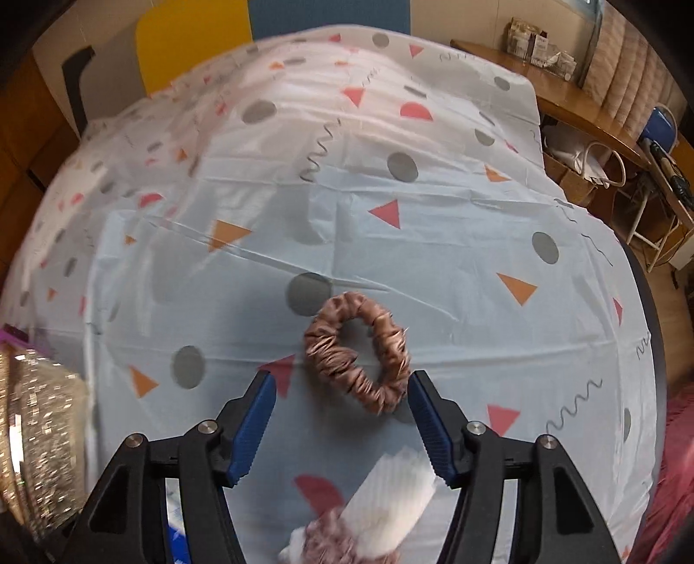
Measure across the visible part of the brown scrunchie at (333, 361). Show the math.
True span ~ 5.0 cm
Edges: (336, 387), (391, 314)
Span in the image = sqrt((391 - 336)**2 + (387 - 314)**2) = 91 px
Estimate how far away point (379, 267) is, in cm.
17.9
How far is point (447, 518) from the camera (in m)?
0.11
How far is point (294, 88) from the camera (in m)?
0.19
